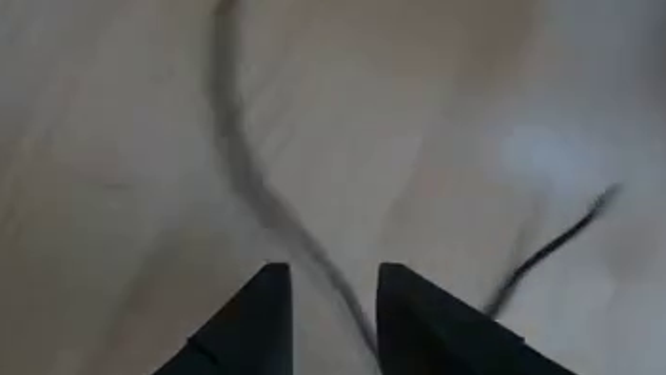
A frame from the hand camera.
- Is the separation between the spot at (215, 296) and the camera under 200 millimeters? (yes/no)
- Yes.
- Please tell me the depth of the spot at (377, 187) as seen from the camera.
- 142 millimeters.
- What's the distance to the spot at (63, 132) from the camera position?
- 102 millimeters.
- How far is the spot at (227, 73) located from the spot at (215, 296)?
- 44 millimeters.
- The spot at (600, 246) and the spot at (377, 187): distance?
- 87 millimeters.
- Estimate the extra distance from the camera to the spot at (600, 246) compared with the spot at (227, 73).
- 72 millimeters.
